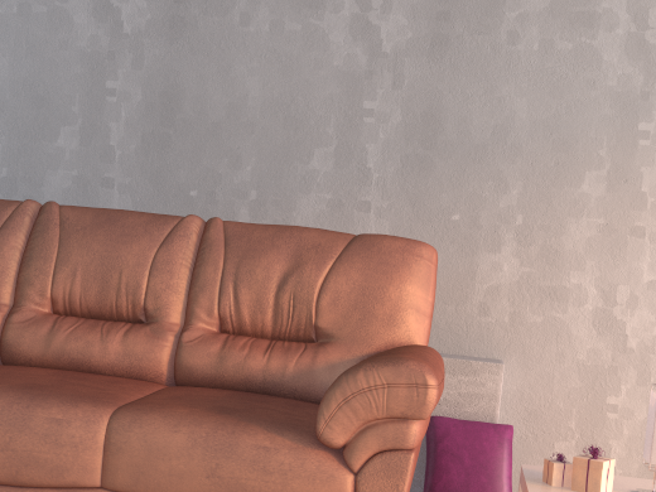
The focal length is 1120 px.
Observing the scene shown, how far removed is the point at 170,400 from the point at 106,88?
1973 mm

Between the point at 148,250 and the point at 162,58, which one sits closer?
the point at 148,250

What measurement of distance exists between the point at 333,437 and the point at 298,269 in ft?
2.83

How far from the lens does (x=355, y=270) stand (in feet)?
11.2

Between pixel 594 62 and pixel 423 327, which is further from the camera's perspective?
pixel 594 62

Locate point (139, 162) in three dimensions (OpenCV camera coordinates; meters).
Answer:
(-0.76, -0.34, 4.54)

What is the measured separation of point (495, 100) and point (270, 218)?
0.99 meters

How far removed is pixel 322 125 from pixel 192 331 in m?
1.34

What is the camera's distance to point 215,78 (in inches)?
178

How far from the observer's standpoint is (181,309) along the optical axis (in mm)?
3452

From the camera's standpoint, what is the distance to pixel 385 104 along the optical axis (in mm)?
4429

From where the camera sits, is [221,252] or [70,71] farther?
[70,71]

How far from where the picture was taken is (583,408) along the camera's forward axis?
4.32m

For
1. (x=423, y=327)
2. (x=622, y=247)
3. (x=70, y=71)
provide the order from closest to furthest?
1. (x=423, y=327)
2. (x=622, y=247)
3. (x=70, y=71)

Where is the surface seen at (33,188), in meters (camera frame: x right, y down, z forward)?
(-1.21, -0.24, 4.60)

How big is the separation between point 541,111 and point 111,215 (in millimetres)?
1741

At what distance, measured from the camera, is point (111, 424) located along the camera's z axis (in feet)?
9.07

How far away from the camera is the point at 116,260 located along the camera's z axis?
11.4ft

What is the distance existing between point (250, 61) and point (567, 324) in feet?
5.31

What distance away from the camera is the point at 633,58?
4.32 m

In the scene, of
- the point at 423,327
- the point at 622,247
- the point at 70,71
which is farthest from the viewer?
the point at 70,71

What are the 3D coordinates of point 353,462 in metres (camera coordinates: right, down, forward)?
(0.06, 0.52, 2.67)

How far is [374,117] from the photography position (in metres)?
4.43
